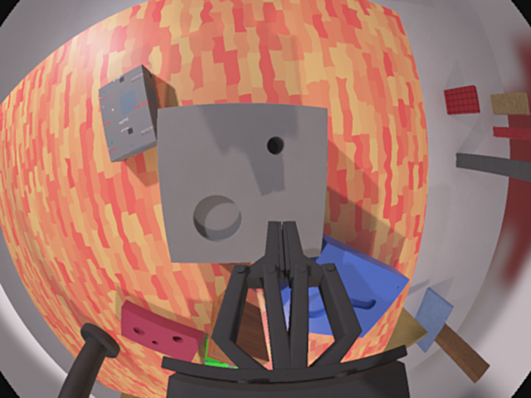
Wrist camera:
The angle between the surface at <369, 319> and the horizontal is 0°.
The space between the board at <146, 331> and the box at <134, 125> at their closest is 19 cm.
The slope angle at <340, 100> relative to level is 0°.
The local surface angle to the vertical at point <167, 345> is 90°.
